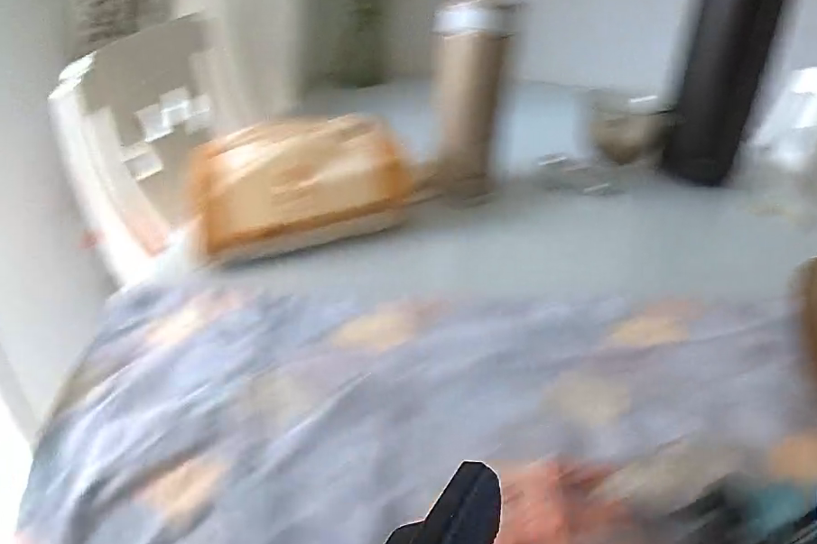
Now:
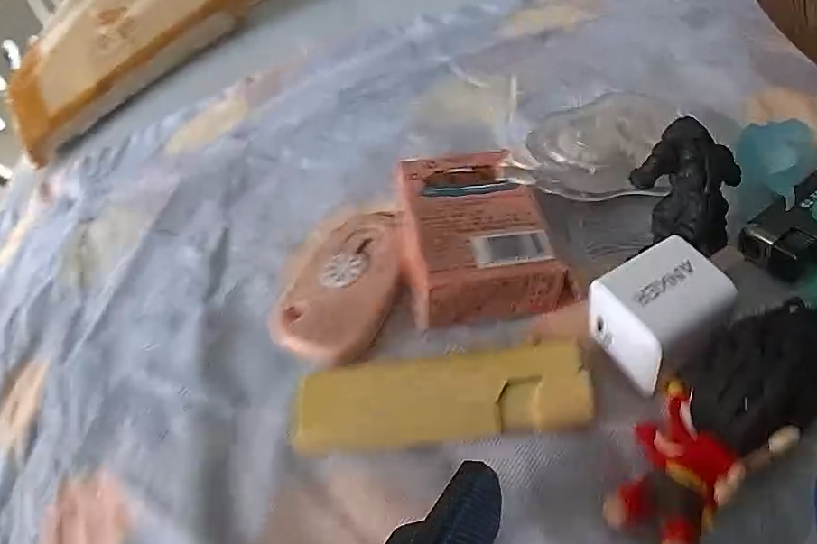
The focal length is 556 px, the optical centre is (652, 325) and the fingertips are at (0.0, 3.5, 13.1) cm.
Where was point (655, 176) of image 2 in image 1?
[693, 512]
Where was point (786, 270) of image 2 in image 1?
out of view
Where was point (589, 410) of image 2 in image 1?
out of view
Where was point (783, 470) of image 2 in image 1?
out of view
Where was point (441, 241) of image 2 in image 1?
[555, 531]
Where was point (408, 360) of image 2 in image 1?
out of view
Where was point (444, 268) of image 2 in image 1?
out of view
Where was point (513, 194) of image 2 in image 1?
[606, 507]
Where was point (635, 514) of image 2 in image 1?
out of view
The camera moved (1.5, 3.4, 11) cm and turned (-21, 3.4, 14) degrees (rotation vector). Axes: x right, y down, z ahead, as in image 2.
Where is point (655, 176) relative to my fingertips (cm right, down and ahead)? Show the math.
In image 1: (693, 512)
Lens distortion: too large to triangulate
Depth: about 16.1 cm
Right of the camera = (x - centre x) * depth / focal length = (655 - 652) * 16.1 / 556 = 0.1 cm
Down from the camera = (y - centre y) * depth / focal length = (176 - 325) * 16.1 / 556 = -4.3 cm
From the fingertips = (right, down, depth) - fingertips = (0.1, -4.3, 16.1) - (0.0, 3.5, 13.1) = (0.1, -7.8, 3.0) cm
Is that point where the fingertips would close? no
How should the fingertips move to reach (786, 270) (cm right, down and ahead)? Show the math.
In image 1: out of view, so can't triangulate
Depth: about 17.1 cm
Right of the camera = (x - centre x) * depth / focal length = (786 - 652) * 17.1 / 556 = 4.1 cm
Down from the camera = (y - centre y) * depth / focal length = (270 - 325) * 17.1 / 556 = -1.7 cm
From the fingertips = (right, down, depth) - fingertips = (4.1, -1.7, 17.1) - (0.0, 3.5, 13.1) = (4.1, -5.2, 4.0) cm
Is that point where the fingertips would close? no
